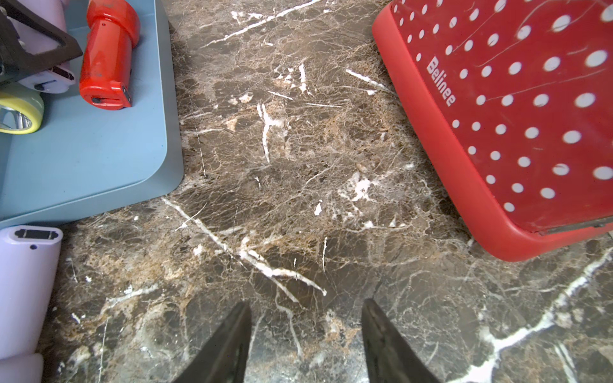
Check whether the distance from the camera to the spot at x=421, y=247 exceeds 0.13 metres.
[A] No
[B] Yes
-> B
Report the depth value at the spot at x=73, y=81.
[A] 0.100 metres
[B] 0.046 metres
[C] 0.218 metres
-> C
What's the range from the camera to the spot at x=195, y=214?
[A] 0.203 metres
[B] 0.137 metres
-> A
How far back from the lens is the spot at x=406, y=243?
[A] 0.300 metres
[B] 0.195 metres
[C] 0.461 metres
-> B
More than 0.3 metres between the camera and the spot at x=227, y=238?
[A] No
[B] Yes
-> A
